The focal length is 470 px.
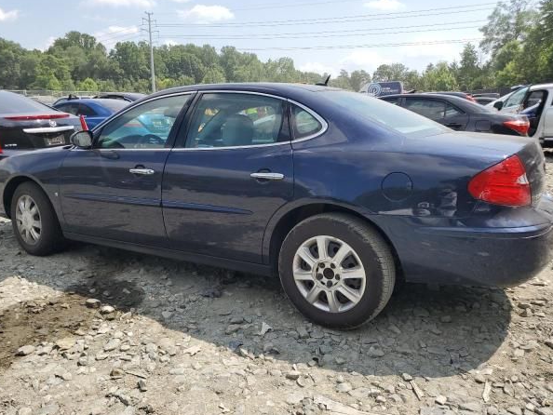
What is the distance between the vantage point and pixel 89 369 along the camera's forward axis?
8.64 feet

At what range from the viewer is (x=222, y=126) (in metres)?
3.38

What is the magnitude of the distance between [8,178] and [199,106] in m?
2.23

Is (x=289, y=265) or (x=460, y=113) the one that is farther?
(x=460, y=113)

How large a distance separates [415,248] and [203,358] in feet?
4.56

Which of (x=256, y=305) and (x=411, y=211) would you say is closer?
(x=411, y=211)

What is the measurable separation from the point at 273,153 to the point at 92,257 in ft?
7.60

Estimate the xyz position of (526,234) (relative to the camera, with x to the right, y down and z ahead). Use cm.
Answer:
(135, 14, 254)

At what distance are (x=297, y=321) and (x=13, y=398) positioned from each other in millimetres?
1684

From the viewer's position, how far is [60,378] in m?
2.56

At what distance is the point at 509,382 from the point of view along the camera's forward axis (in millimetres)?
2460

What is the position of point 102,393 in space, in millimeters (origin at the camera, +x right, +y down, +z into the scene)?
(-906, 969, 2427)

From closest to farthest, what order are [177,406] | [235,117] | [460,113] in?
[177,406]
[235,117]
[460,113]

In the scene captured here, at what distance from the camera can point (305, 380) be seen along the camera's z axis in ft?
8.29

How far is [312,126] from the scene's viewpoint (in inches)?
120

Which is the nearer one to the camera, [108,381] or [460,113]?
[108,381]

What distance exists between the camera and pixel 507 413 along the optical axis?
224 centimetres

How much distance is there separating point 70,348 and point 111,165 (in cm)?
151

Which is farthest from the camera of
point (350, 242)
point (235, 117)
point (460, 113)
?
point (460, 113)

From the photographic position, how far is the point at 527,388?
2.41 m

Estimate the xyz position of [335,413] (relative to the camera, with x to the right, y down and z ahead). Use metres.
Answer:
(0.29, 1.00, 2.26)

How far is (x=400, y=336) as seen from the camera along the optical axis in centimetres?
292

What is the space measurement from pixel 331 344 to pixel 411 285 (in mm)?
1039
